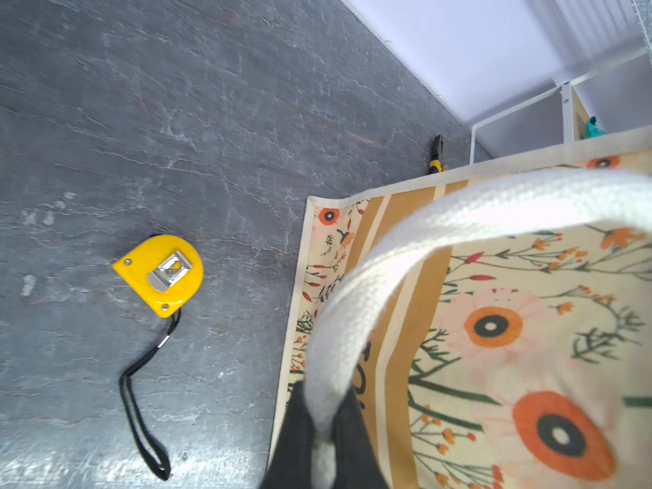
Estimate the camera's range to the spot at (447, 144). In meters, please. 0.542 m
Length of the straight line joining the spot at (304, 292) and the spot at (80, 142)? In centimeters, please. 24.6 cm
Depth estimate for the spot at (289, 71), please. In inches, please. 13.8 in
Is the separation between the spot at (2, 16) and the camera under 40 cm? Yes
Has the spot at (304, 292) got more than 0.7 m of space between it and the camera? No
